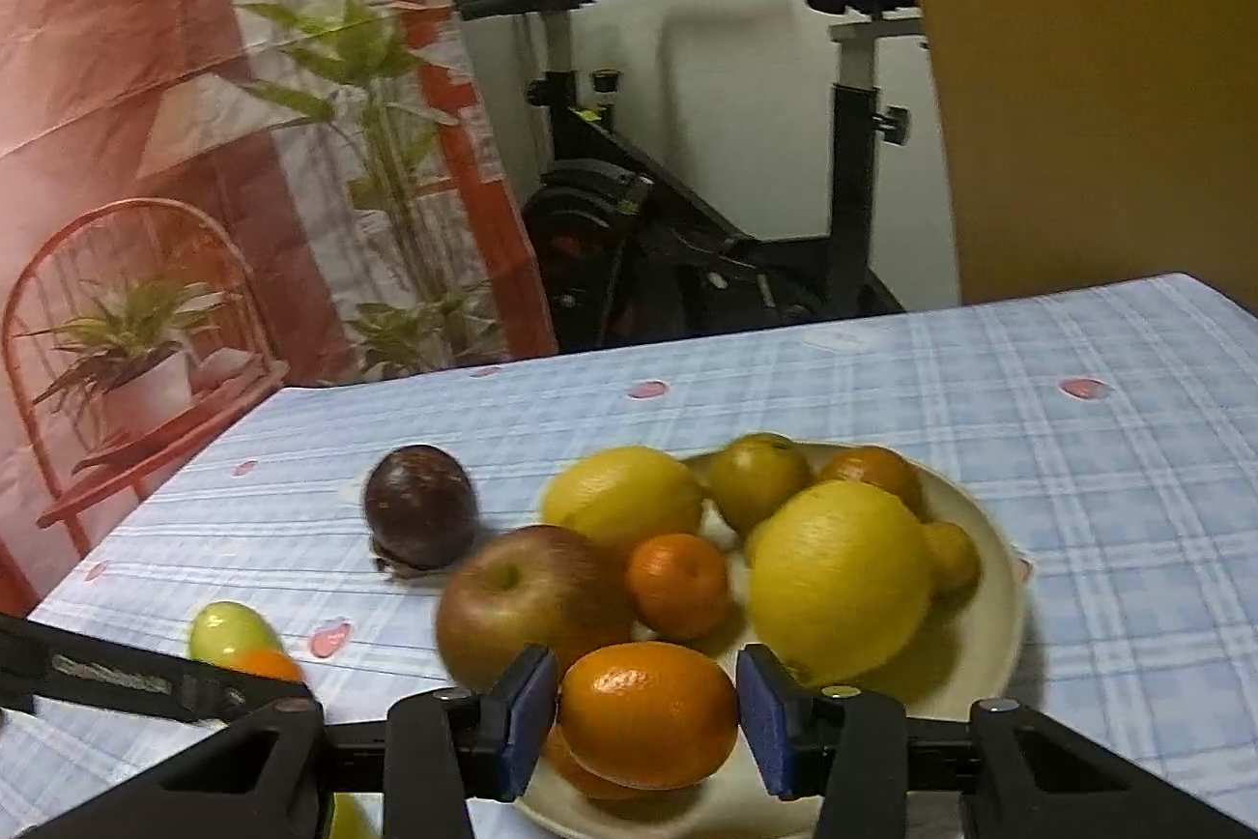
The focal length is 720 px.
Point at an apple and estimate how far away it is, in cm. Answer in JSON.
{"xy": [531, 603], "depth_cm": 21.3}
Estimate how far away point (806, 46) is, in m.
1.06
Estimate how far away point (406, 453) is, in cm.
33.3
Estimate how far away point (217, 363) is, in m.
0.91
